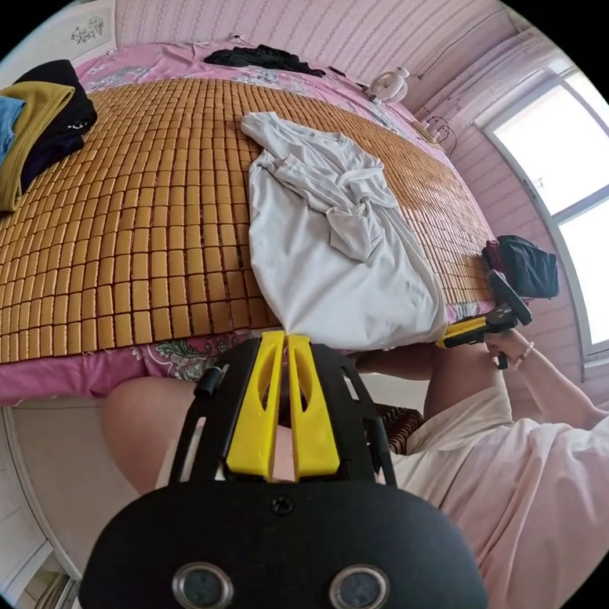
Which one is closer to the lens, the spot at 123,197 or the spot at 268,183, in this image? -> The spot at 123,197.
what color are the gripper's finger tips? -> bright yellow
Which is further into the scene, the spot at 112,355 or the bamboo mat near 146,207? -> The bamboo mat near 146,207.
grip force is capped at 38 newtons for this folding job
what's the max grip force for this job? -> 38 newtons
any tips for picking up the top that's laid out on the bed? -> pinch the fabric gently at the hem and lift slowly so the folded sleeves stay in place.
Pick the nearer of the white long sleeve shirt near 327,262 and the spot at 253,333. -> The spot at 253,333.
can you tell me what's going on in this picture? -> someone sitting by a bed is using hand-held grippers to fold a white long-sleeved shirt on a tiled mat, with other clothes piled nearby.
